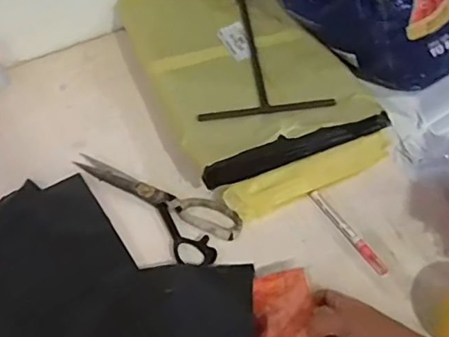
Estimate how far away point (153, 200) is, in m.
0.680
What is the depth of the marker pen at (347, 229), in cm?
64.1
